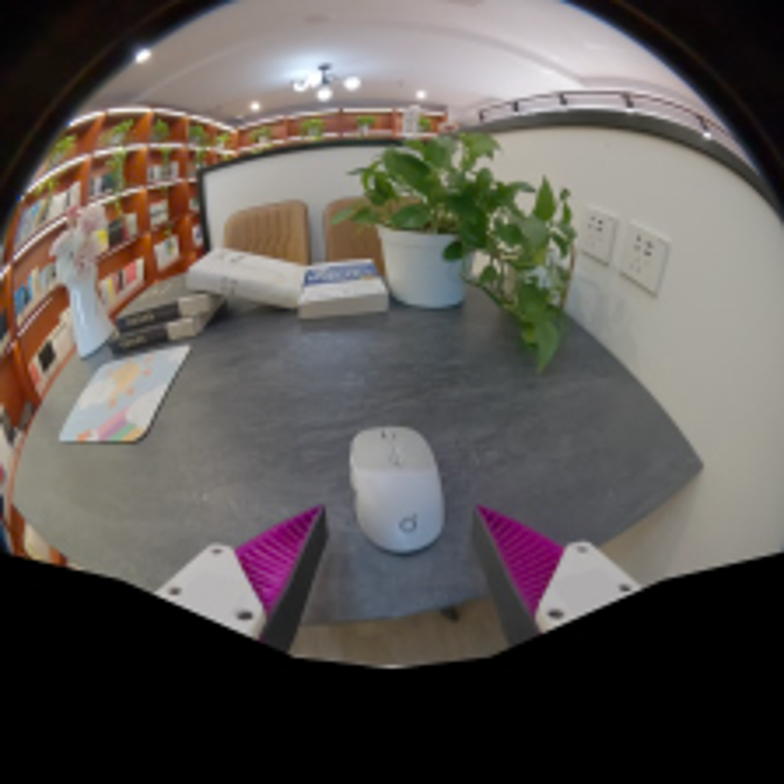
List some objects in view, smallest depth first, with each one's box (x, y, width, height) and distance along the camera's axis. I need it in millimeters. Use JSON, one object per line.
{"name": "white computer mouse", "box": [350, 427, 94, 126], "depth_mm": 201}
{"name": "white wall socket", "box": [581, 206, 35, 56], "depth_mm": 365}
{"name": "green potted plant", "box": [332, 133, 246, 238], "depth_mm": 368}
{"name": "book", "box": [116, 273, 108, 59], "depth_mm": 410}
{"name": "book", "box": [108, 298, 116, 56], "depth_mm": 414}
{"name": "book", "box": [186, 248, 122, 60], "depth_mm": 445}
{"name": "white vase", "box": [378, 228, 94, 80], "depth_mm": 445}
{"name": "book", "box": [298, 259, 90, 59], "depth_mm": 487}
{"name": "brown chair", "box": [322, 196, 63, 80], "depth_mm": 979}
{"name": "brown chair", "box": [224, 200, 88, 66], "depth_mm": 1133}

